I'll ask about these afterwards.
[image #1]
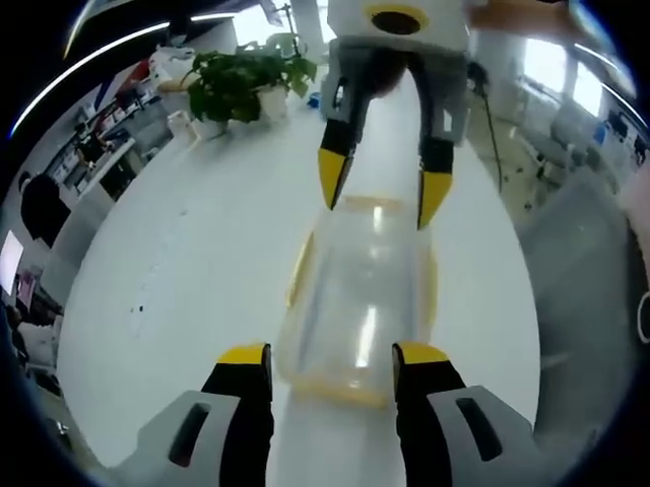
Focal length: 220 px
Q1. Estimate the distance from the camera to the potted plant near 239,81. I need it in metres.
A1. 0.372 m

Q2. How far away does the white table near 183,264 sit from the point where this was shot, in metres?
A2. 0.286 m

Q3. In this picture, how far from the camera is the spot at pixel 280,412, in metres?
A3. 0.163 m

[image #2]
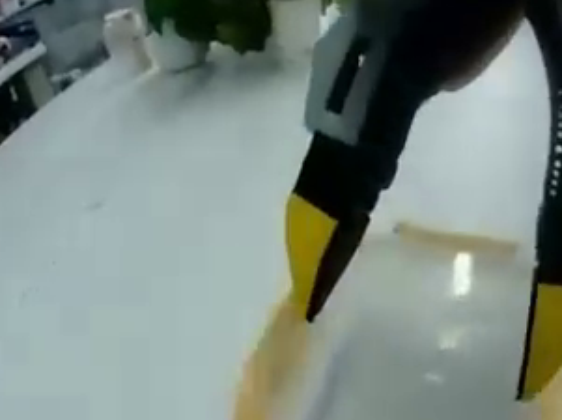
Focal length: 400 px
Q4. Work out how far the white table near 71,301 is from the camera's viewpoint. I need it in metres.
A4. 0.310 m

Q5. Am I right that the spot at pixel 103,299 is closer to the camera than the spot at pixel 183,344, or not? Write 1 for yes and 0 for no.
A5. 0

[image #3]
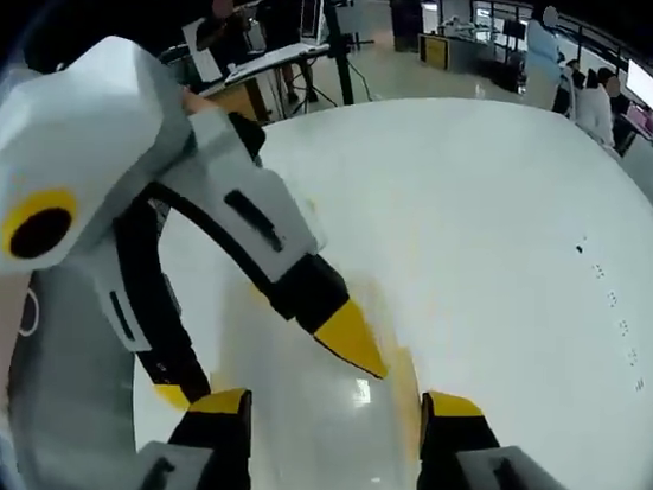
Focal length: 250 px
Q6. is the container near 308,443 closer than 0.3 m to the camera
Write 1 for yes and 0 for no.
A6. 1

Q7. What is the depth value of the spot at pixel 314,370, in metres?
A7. 0.188 m

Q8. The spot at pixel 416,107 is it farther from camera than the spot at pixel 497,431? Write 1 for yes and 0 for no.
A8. 1

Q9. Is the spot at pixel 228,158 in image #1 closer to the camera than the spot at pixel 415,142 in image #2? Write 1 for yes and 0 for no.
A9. 0

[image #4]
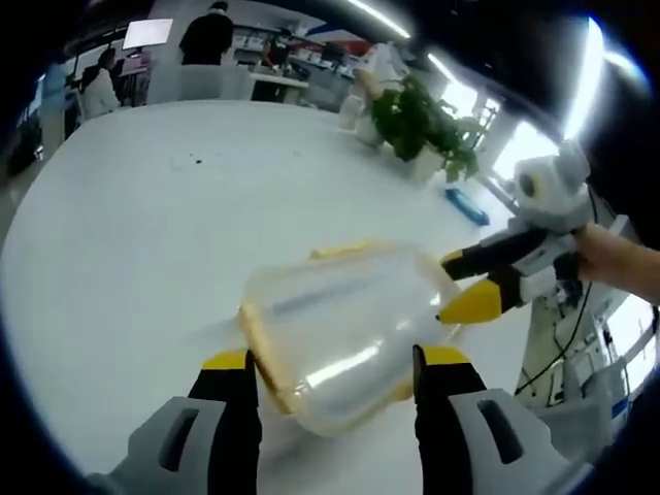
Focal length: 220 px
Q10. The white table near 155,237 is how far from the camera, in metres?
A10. 0.179 m

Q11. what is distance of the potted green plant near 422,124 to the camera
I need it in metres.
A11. 0.478 m

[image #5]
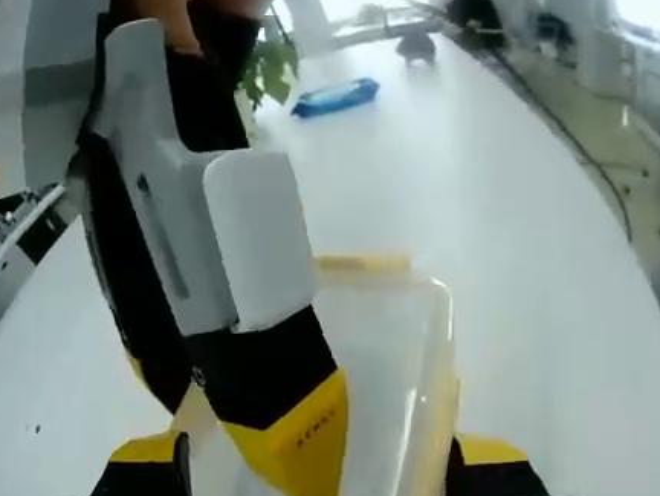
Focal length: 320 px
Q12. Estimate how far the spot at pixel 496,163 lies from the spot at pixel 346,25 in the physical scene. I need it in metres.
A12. 3.876 m

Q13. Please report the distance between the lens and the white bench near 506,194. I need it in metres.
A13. 0.280 m

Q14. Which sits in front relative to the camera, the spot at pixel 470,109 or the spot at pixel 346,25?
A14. the spot at pixel 470,109

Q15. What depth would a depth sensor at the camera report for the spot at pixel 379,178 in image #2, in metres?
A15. 0.125 m

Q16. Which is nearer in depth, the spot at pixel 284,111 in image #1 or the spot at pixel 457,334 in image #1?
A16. the spot at pixel 457,334 in image #1

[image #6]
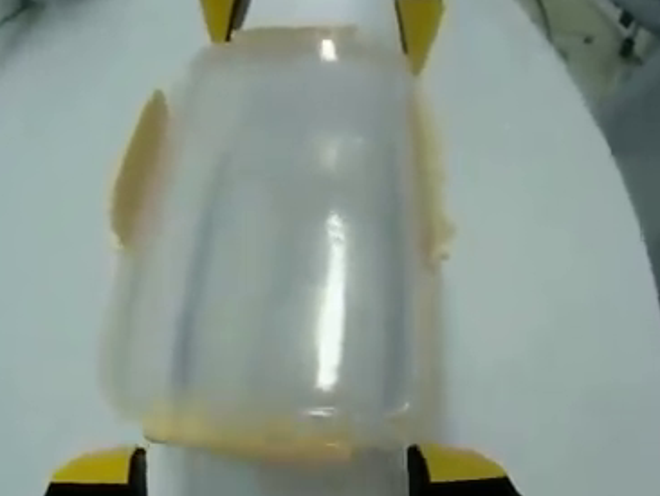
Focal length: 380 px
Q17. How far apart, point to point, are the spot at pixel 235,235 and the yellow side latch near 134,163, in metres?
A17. 0.095 m

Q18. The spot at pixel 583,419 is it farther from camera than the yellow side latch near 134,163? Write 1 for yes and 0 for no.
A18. 0

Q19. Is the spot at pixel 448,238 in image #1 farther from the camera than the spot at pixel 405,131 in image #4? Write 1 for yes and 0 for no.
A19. 0

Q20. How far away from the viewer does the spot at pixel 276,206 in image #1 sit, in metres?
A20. 0.328 m

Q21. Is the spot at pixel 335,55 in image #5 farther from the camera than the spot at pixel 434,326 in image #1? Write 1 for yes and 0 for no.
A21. 1

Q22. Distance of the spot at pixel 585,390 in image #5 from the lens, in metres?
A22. 0.134 m

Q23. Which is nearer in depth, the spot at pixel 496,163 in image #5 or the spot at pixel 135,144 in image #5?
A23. the spot at pixel 135,144 in image #5

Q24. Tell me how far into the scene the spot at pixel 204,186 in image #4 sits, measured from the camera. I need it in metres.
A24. 0.263 m

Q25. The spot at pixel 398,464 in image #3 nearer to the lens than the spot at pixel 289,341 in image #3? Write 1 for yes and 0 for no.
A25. 1

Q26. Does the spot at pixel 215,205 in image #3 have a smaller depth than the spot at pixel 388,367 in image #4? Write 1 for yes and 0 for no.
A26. 1

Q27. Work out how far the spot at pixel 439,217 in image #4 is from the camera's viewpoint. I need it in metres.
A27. 0.485 m

